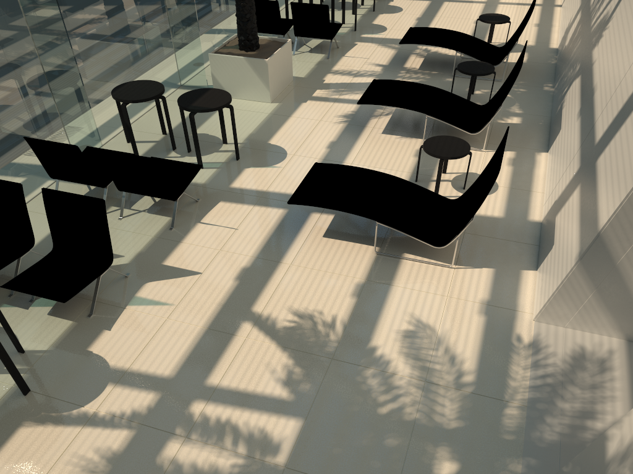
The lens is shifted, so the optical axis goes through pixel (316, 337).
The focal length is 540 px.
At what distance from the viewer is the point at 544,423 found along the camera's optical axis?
4.21 meters

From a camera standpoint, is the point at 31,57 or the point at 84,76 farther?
the point at 84,76

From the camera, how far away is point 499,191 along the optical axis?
6606 millimetres

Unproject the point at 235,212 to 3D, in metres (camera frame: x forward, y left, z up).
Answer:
(6.36, 0.95, 1.47)

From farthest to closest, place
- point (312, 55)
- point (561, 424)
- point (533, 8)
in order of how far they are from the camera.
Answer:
point (312, 55) > point (533, 8) > point (561, 424)

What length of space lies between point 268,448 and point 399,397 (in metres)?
1.14

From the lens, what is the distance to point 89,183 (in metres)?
6.23

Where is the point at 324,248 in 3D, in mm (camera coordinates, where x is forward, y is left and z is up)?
(5842, -90, 963)

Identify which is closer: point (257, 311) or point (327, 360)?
point (327, 360)

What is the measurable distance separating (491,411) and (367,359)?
3.63 ft

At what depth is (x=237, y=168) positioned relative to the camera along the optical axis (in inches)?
279

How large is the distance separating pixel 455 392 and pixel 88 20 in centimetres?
651

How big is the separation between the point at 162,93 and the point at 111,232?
86.1 inches

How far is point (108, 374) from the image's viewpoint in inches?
182

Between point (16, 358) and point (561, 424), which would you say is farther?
point (16, 358)

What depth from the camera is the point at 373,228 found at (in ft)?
20.0

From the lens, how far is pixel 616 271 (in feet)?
14.4

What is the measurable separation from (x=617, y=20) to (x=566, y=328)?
13.5 ft

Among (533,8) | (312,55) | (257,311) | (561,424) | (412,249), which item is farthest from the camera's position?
(312,55)

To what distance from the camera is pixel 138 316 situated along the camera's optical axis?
512 cm

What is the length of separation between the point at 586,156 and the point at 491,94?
3.49m

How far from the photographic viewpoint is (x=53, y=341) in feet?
16.1

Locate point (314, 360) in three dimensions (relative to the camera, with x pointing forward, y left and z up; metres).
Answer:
(4.70, 0.01, -0.21)
